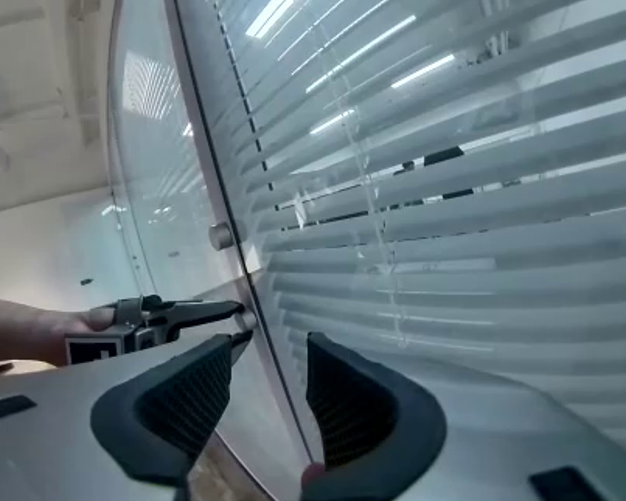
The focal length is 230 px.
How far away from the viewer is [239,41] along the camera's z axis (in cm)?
18.6

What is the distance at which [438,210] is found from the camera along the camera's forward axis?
0.453ft

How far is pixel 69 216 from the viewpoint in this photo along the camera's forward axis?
2.493 m

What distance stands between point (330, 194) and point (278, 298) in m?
0.148

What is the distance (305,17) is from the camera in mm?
137

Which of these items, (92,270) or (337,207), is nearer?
(337,207)

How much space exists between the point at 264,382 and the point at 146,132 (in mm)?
650

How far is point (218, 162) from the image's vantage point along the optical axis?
24.6cm

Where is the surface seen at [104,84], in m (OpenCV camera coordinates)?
(-1.451, -1.170, 1.009)

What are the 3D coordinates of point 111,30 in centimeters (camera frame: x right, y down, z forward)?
(-100.4, -113.3, 61.0)

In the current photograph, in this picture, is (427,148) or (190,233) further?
(190,233)

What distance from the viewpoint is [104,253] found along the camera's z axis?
9.530 feet

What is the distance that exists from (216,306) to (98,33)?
164.6cm

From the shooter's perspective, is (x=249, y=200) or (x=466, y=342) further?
(x=249, y=200)

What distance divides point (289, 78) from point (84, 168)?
4187 mm

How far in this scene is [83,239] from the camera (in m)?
2.658

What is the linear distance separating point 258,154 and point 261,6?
0.154 metres

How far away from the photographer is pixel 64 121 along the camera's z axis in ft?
5.234

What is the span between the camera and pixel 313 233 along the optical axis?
0.214m

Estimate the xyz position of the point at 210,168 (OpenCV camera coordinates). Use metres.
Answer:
(-0.121, -0.097, 0.249)

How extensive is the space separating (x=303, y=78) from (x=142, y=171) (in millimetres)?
734

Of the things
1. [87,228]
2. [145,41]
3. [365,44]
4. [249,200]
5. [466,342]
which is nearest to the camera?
[365,44]

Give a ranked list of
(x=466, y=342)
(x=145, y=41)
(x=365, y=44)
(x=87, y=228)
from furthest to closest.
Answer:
(x=87, y=228)
(x=145, y=41)
(x=466, y=342)
(x=365, y=44)
